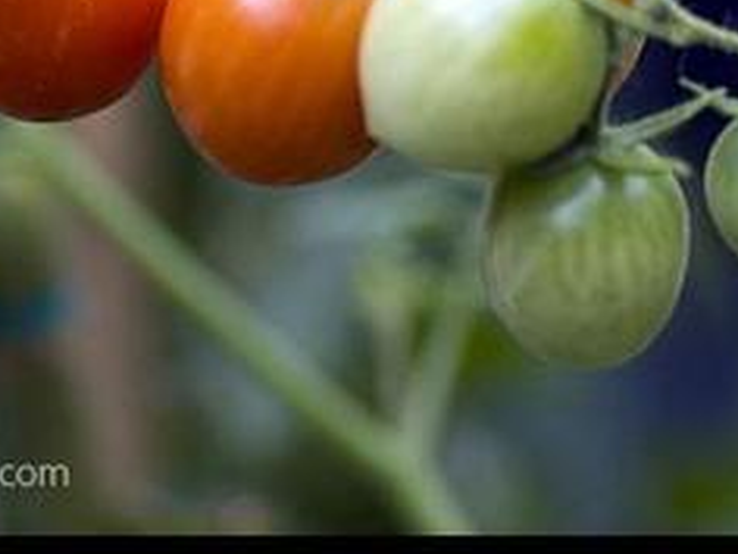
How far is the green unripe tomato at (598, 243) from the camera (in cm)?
57.0
